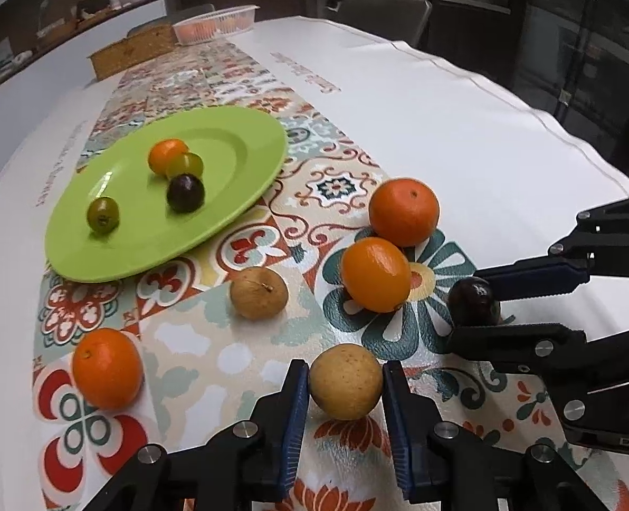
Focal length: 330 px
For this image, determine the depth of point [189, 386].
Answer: 14.1 centimeters
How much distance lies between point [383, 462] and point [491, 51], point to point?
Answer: 263.4 centimeters
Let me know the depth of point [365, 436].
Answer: 12.1 centimeters
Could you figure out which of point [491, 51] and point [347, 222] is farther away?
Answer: Point [491, 51]
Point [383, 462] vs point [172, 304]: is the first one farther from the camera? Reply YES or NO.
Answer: NO
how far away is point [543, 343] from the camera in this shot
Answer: 9.0 centimeters
